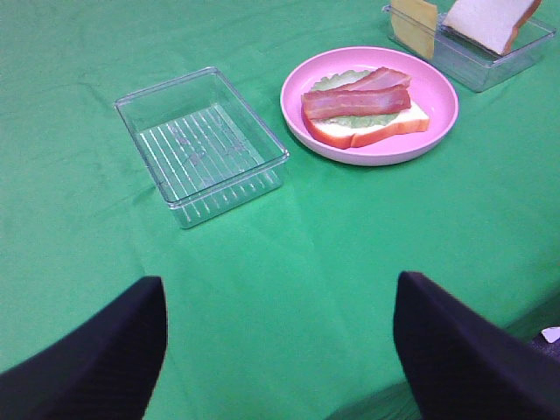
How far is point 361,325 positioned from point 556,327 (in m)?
0.23

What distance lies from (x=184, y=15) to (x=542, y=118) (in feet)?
1.85

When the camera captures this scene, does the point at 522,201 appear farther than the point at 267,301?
Yes

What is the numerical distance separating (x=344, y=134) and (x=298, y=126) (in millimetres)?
58

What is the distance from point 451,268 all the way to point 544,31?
1.278 feet

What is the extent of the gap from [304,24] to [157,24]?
0.24 meters

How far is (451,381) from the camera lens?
0.09m

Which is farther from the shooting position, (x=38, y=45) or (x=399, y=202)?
(x=38, y=45)

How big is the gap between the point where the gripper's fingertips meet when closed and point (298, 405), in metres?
0.25

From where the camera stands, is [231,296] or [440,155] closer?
[231,296]

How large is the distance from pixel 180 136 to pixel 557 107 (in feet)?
1.55

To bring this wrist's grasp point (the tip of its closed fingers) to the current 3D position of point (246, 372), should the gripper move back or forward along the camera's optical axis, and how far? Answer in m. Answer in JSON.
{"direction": "forward", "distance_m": 0.228}

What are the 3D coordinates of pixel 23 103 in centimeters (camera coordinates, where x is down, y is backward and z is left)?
(-11.8, -59.2, 34.6)

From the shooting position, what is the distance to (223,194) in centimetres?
43.5

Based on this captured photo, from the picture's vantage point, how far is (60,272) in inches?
16.37

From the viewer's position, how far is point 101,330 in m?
0.09

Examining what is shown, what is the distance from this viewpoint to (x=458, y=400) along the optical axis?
0.09m

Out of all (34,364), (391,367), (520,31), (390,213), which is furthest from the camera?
(520,31)

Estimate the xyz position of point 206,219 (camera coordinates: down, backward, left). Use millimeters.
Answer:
(29, -446, 74)

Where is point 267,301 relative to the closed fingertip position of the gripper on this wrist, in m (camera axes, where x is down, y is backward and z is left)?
(0.067, -0.266, 0.010)

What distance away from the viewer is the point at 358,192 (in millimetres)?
466

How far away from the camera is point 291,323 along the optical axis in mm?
373

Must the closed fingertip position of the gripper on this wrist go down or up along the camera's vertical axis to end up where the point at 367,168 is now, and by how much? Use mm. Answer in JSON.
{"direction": "up", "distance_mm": 57}

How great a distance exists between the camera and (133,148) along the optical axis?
0.53 m

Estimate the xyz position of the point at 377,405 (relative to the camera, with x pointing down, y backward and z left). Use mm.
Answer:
(171, -348, -79)

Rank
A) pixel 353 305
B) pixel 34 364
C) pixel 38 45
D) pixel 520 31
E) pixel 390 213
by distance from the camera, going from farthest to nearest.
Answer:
pixel 38 45
pixel 520 31
pixel 390 213
pixel 353 305
pixel 34 364

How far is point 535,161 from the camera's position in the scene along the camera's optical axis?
48.6cm
